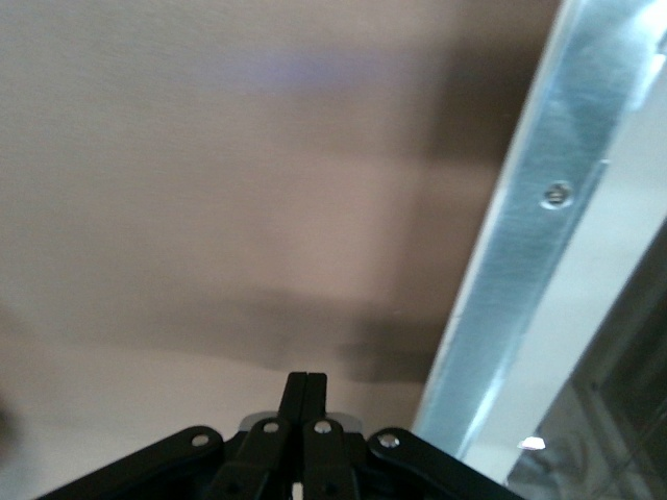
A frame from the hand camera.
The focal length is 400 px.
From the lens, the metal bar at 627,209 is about 12.4 cm away.
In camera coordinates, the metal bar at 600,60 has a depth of 8.3 cm.
